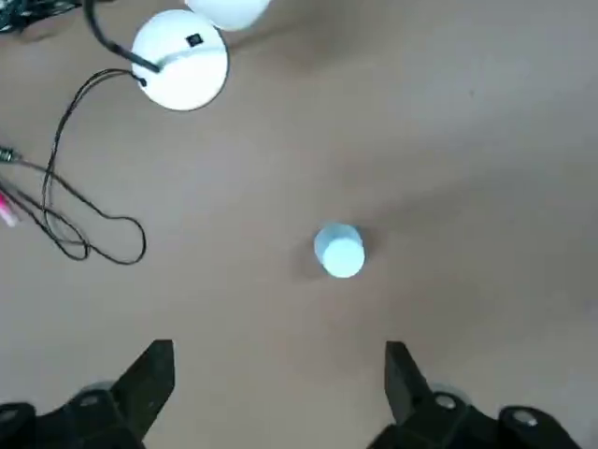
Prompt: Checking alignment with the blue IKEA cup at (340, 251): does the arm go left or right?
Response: Right for the blue IKEA cup at (340, 251).

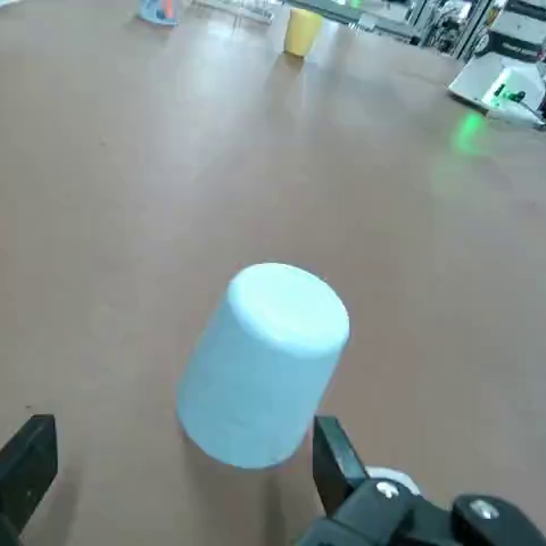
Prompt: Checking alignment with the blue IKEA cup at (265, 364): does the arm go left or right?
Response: Right for the blue IKEA cup at (265, 364).

